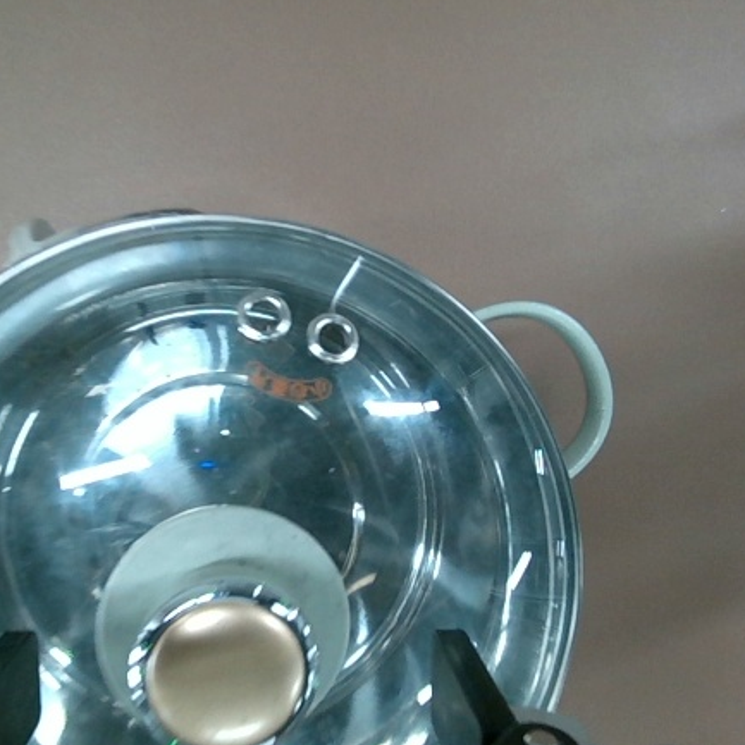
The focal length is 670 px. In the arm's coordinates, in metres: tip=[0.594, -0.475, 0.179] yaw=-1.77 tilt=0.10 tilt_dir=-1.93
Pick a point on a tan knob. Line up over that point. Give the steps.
Tan knob: at (227, 670)
Going straight down, the gripper lands at: (237, 644)
Error right in the image ≈ -0.002 m
Error up in the image ≈ -0.004 m
Image right, in the arm's axes = (cos(yaw), sin(yaw)) = (cos(-1.77), sin(-1.77)) = (-0.198, -0.980)
Image up, in the arm's axes = (-sin(yaw), cos(yaw)) = (0.980, -0.198)
Move = error right × image right + error up × image up = -0.002 × (-0.198, -0.980) + (-0.004) × (0.980, -0.198) = (-0.004, 0.003) m
New position = tip + move = (0.594, -0.475) + (-0.004, 0.003) = (0.590, -0.472) m
Length of the move = √((-0.004)² + 0.003²) = 0.005 m
Lined up before the move (within 0.02 m)? 0.005 < 0.02, so yes
